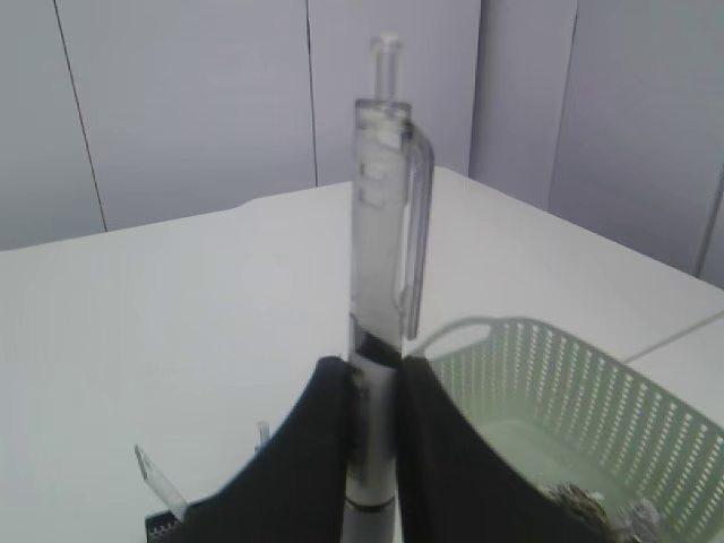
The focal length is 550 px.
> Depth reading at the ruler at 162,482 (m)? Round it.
0.42 meters
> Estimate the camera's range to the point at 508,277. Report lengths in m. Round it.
0.72 meters
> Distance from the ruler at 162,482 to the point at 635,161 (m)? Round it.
0.90 meters
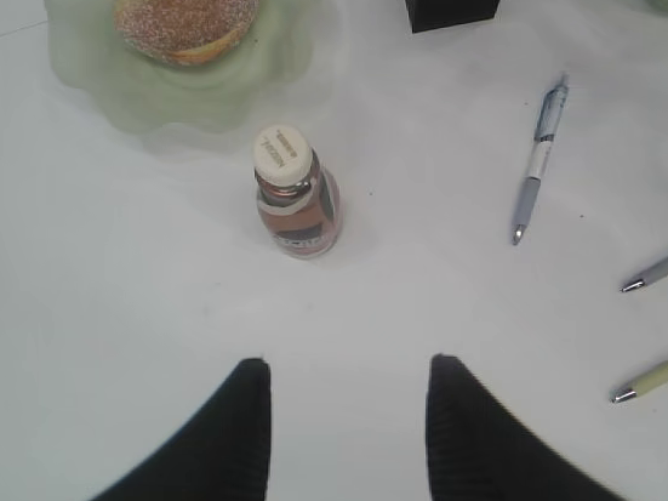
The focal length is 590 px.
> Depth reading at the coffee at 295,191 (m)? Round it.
0.34 meters
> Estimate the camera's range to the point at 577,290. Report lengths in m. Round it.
0.46 meters
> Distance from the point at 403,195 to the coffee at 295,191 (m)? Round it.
0.16 meters
